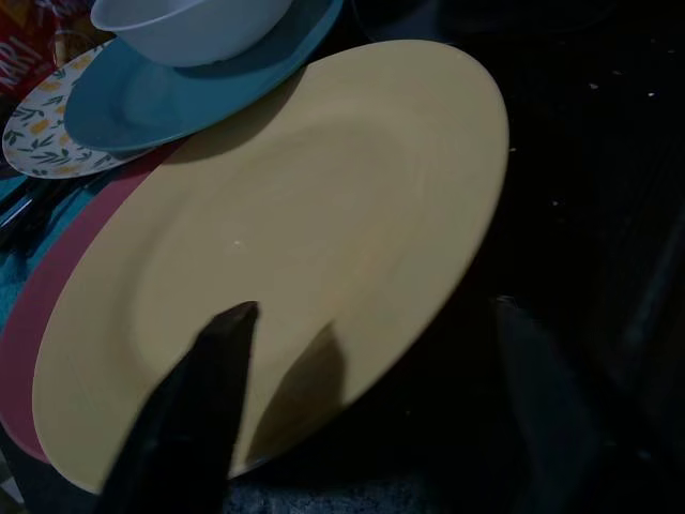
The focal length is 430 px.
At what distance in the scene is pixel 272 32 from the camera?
10.00 inches

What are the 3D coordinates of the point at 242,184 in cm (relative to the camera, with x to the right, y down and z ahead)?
(-5.0, -3.2, 21.2)

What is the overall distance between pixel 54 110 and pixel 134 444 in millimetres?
359

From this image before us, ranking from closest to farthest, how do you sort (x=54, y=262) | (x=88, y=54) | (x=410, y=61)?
1. (x=410, y=61)
2. (x=54, y=262)
3. (x=88, y=54)

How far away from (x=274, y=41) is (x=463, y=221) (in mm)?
185

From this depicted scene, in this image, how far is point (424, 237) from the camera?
0.13 metres

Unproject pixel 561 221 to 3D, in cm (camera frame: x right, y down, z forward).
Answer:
(8.1, -1.0, 16.0)

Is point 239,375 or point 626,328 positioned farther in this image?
point 626,328

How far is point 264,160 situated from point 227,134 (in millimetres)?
29

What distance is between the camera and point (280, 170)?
0.670 feet

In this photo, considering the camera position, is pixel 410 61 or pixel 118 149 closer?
pixel 410 61

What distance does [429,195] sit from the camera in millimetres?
139

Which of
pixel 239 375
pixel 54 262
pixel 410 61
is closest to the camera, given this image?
pixel 239 375

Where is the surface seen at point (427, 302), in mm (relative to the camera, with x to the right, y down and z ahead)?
(21, 14, 111)

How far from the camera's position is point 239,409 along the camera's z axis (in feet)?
0.29

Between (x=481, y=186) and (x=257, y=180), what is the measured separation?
12.0 cm

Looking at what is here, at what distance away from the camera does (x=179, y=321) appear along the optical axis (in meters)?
0.18

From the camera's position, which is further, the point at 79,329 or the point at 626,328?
the point at 79,329

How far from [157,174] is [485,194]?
0.592ft

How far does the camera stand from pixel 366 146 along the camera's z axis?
0.600 feet

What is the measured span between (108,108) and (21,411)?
0.19 metres

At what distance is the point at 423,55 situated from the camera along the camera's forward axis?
0.17 metres

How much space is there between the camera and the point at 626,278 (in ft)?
0.46
